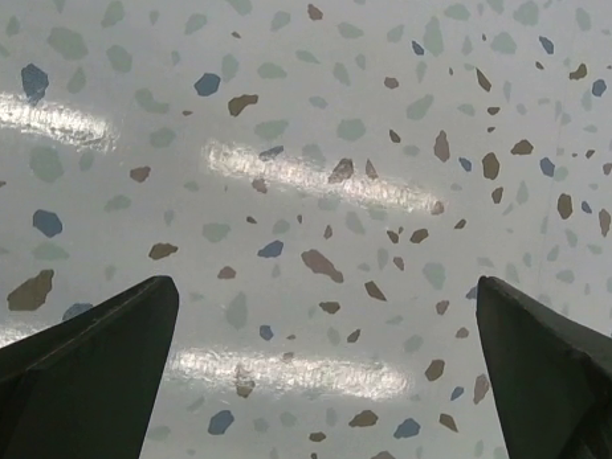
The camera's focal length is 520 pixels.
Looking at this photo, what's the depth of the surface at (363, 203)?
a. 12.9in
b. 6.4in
a
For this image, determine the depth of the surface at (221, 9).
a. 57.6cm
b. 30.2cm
b
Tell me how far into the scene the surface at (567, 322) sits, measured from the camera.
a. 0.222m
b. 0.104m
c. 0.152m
b
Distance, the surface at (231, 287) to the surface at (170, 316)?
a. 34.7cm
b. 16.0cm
b
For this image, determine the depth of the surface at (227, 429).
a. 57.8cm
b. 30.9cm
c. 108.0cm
b
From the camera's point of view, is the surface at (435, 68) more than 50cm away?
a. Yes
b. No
b
